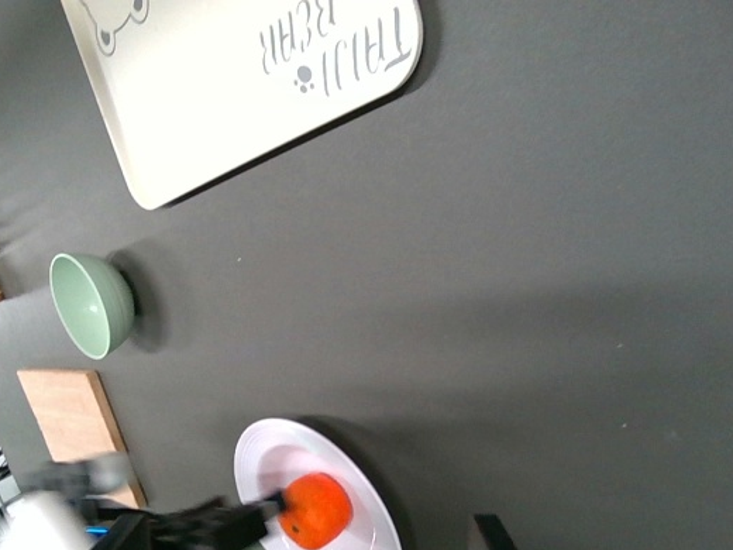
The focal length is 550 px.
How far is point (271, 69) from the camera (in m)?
0.42
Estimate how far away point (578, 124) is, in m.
0.30
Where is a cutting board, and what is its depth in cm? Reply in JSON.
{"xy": [66, 398], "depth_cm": 91.8}
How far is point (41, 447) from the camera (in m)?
1.16
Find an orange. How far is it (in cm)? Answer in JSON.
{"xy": [317, 514], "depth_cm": 49.8}
